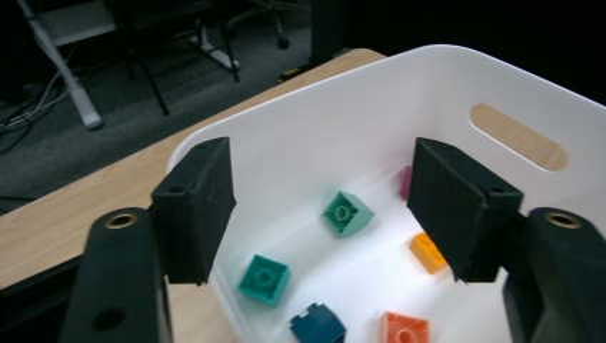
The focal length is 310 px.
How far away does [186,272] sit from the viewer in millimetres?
80

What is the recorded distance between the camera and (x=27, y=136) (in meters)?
1.486

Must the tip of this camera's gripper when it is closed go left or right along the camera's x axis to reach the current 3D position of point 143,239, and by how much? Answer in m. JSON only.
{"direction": "left", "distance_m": 0.038}

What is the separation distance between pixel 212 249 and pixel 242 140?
0.130 m

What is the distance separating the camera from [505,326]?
24.4 centimetres

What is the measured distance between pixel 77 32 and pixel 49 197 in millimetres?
1619

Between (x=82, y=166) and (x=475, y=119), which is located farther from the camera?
(x=82, y=166)

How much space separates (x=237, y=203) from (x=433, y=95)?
0.681ft

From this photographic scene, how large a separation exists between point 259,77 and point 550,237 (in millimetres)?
1858

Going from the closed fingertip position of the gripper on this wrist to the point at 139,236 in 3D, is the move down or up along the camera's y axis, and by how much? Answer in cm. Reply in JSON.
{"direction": "down", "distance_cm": 1.9}

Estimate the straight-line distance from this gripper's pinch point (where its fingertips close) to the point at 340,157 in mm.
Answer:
189

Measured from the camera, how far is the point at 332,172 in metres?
0.300

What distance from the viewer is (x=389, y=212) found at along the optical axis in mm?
321

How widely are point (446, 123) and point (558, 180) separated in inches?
4.08

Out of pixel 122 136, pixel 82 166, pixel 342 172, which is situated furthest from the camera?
pixel 122 136

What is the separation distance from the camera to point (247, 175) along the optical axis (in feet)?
0.758

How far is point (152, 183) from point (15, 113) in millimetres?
1830

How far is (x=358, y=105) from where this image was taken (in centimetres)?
26.0

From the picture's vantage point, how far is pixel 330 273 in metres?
0.277

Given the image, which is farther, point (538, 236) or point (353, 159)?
point (353, 159)

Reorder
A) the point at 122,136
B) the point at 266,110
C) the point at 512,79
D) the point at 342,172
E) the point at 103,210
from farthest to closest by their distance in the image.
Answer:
the point at 122,136, the point at 103,210, the point at 342,172, the point at 512,79, the point at 266,110

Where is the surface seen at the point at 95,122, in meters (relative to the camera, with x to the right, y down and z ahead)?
(-1.012, -0.241, 1.499)

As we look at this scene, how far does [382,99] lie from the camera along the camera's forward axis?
27.4 cm

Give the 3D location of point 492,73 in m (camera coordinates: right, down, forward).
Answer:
(0.153, -0.079, 0.249)

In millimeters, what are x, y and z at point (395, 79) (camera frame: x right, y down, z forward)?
(79, -79, 266)

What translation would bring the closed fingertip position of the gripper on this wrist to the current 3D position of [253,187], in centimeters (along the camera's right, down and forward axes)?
(-4.3, 1.7, 13.4)

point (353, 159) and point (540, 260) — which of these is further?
point (353, 159)
